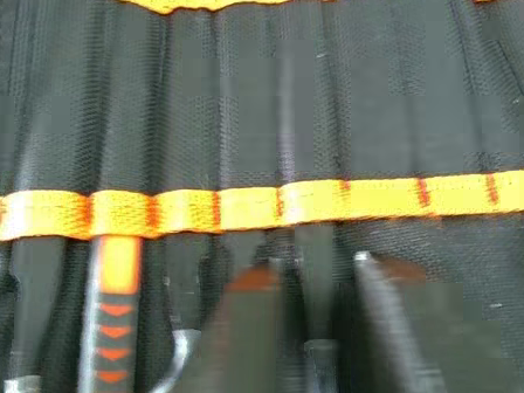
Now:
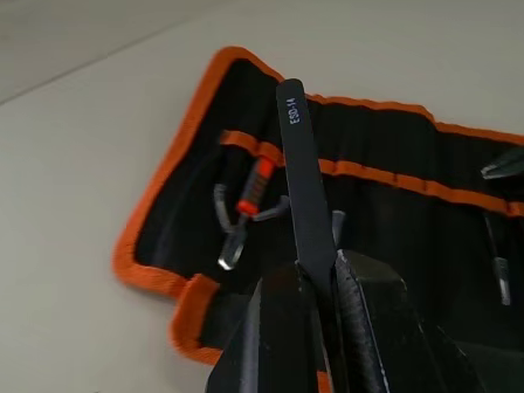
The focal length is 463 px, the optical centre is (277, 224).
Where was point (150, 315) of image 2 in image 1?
out of view
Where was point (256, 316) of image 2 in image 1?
on the gripper
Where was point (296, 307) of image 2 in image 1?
on the gripper
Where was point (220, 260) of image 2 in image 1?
out of view
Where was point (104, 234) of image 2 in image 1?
out of view
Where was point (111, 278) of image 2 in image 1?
out of view
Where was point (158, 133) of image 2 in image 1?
out of view
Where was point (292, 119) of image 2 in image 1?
moved
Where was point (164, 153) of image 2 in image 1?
out of view
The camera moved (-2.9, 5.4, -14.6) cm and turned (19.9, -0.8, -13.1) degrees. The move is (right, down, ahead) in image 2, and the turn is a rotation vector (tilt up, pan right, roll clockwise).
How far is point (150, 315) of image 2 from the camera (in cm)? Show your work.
Match in image 1: out of view, so can't triangulate
Depth ≈ 18.2 cm
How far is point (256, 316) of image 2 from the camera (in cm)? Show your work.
Match in image 1: it moves with the camera, so can't triangulate
Depth ≈ 7.2 cm
